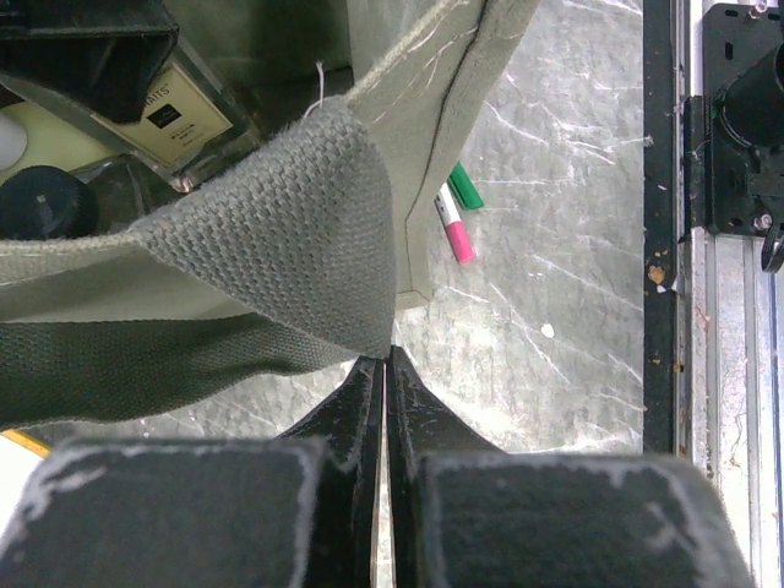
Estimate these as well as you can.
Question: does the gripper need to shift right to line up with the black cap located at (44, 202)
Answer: No

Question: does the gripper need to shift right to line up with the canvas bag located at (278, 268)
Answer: No

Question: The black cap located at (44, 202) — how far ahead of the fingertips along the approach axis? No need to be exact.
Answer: Looks like 7 cm.

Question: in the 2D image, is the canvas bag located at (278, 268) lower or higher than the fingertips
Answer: The canvas bag located at (278, 268) is higher in the 2D image.

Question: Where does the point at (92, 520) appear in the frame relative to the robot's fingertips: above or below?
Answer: In the frame, the point at (92, 520) is below the robot's fingertips.

